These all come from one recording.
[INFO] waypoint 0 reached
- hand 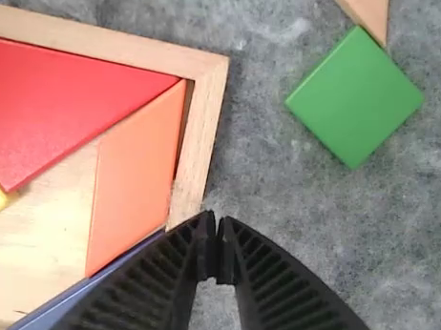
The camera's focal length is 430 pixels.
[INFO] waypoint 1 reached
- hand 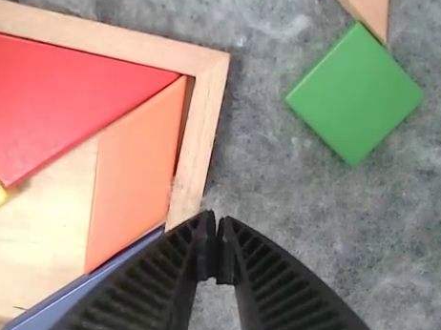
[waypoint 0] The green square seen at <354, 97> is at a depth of 14.7 centimetres.
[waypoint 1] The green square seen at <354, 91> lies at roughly 14.7 centimetres from the camera.
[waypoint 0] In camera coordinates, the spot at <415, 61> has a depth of 15.3 centimetres.
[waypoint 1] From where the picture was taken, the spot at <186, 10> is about 14.8 centimetres away.
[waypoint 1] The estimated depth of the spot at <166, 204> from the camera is 14.9 centimetres.
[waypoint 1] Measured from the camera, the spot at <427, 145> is 15.8 centimetres away.
